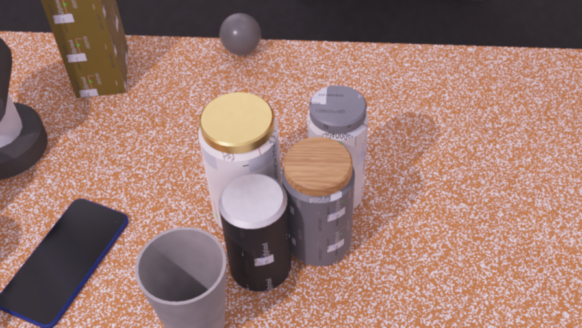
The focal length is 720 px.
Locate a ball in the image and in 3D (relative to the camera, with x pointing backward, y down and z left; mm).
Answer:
[240,34], at (-963, -172, 67)

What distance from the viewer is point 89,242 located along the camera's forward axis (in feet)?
2.622

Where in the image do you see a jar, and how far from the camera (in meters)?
(238,142), 0.692 meters

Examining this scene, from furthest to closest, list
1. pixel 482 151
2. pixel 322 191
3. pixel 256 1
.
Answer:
1. pixel 256 1
2. pixel 482 151
3. pixel 322 191

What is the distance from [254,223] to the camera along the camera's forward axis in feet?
2.195

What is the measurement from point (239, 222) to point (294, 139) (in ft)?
0.818

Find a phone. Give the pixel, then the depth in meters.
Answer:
(62, 263), 0.783 meters

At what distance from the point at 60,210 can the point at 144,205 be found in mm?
97

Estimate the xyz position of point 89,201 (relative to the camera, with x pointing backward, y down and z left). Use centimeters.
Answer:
(-83.7, 4.3, 23.2)

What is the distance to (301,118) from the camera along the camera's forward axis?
0.923m

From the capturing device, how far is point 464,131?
0.899 m

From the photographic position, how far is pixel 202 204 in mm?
838

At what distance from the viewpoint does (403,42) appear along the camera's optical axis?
2.103m

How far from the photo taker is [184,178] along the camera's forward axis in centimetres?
86.5

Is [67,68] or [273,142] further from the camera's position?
[67,68]

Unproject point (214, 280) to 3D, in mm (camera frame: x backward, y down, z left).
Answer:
(-718, 115, 76)

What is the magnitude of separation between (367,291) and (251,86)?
0.340m

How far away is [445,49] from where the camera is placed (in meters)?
1.000

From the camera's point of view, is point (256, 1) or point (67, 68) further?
point (256, 1)

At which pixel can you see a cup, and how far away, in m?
(184, 278), 0.729 m

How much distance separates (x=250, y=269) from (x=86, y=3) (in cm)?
37.7
